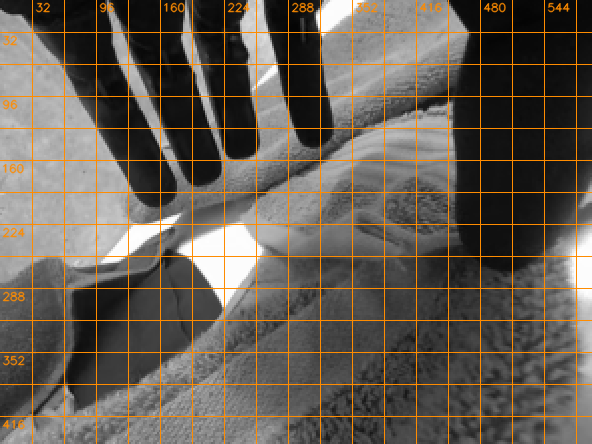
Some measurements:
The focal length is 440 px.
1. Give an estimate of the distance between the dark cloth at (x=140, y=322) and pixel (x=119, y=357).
roughly 0.9 in
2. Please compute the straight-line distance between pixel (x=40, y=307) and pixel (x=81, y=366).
roughly 1.8 in
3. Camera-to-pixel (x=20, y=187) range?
roughly 19.8 in
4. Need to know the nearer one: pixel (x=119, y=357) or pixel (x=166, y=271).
pixel (x=119, y=357)
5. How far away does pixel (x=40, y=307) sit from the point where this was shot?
roughly 10.5 in
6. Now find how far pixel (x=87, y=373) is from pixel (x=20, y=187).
roughly 12.9 in
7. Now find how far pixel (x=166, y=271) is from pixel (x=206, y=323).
roughly 3.5 in
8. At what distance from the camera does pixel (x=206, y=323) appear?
roughly 9.0 in
